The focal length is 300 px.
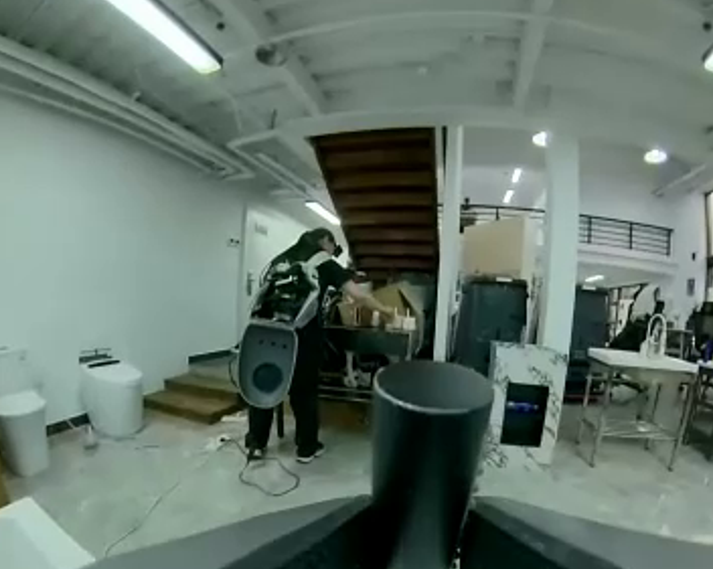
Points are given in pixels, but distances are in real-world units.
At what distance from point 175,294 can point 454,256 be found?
288.8 centimetres

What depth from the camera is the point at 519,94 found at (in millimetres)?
2020

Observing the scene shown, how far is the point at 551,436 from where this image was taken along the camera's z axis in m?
1.50

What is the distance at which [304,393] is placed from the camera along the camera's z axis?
1.80 m

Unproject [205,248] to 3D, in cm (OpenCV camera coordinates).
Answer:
(-178.3, -47.1, 362.0)

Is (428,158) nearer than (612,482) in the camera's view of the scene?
No

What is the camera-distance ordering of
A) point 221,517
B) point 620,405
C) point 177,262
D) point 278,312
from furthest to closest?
point 177,262 > point 620,405 > point 278,312 > point 221,517

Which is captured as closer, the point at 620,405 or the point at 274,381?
the point at 274,381

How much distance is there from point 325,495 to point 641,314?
3.41m

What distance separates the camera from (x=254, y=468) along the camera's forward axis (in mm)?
1634

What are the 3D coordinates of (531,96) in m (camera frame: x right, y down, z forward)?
(1.351, -1.636, 2.184)

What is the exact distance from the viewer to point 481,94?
2.36 metres

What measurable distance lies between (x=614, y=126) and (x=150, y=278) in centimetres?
439.5

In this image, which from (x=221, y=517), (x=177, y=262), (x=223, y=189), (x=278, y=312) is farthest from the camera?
(x=223, y=189)

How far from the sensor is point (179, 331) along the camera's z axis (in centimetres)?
321.0

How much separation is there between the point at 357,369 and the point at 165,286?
2226 millimetres

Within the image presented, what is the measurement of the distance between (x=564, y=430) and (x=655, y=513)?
125.0cm

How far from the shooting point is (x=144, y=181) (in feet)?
9.22

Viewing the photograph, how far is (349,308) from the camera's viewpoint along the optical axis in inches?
97.61

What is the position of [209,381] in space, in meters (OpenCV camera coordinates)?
(-1.509, 0.919, 2.909)

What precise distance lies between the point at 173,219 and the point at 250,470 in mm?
2704

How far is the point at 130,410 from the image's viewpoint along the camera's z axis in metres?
1.99

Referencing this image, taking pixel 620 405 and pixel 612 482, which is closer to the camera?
pixel 612 482
